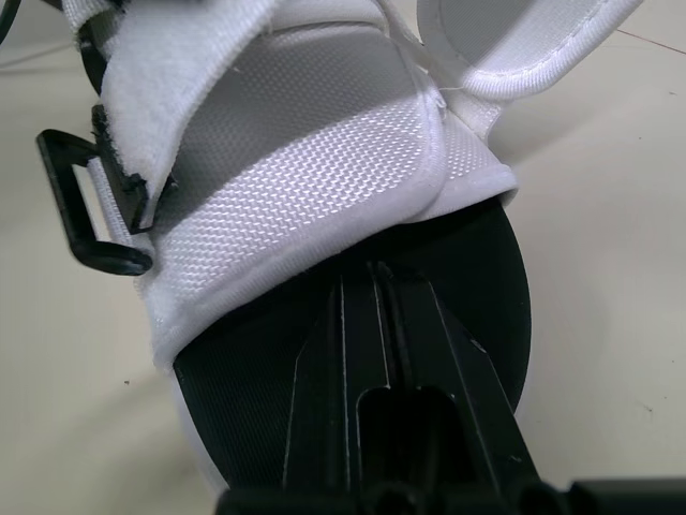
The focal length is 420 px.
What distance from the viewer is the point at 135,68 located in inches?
2.94

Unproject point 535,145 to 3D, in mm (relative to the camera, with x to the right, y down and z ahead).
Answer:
(70, -42, 154)

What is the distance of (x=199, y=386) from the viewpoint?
3.47 inches

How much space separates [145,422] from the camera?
0.096 metres

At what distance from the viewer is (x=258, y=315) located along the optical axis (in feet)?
0.294

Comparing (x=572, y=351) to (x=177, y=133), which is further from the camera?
(x=572, y=351)

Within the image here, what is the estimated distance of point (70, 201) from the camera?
71 millimetres

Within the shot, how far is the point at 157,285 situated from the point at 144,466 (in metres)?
0.040

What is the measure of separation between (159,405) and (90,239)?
4.7cm

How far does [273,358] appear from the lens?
87 millimetres

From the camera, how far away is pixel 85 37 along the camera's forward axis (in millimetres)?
85

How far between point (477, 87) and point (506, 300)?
0.060m

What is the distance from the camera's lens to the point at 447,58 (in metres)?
0.118

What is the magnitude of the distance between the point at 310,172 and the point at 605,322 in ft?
0.279

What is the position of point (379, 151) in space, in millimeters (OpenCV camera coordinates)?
(7, -22, 88)

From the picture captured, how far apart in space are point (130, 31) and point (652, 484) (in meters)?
0.105

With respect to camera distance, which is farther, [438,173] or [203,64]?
[438,173]

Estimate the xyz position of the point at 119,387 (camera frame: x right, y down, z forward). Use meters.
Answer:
(-0.055, 0.031, 0.102)

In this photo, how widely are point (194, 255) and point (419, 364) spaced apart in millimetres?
49

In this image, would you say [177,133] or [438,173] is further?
[438,173]

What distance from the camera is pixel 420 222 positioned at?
0.102 meters
